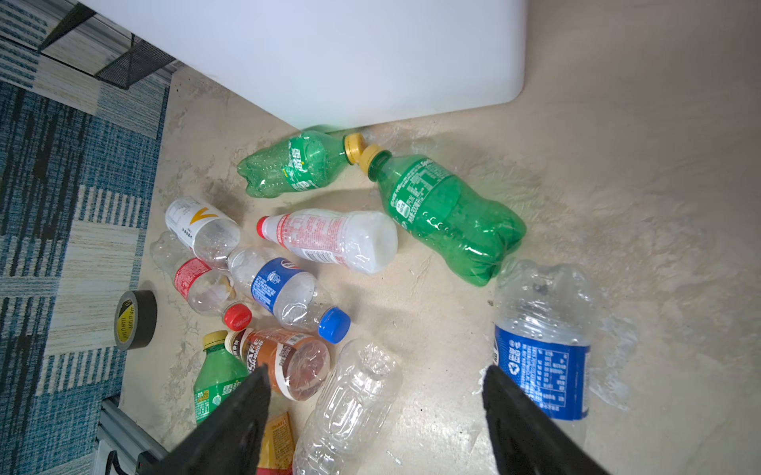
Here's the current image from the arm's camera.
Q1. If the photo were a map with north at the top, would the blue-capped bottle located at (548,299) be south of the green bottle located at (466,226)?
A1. Yes.

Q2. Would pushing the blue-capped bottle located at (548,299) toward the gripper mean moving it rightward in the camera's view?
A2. No.

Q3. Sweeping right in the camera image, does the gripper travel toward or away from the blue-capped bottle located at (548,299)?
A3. Toward.

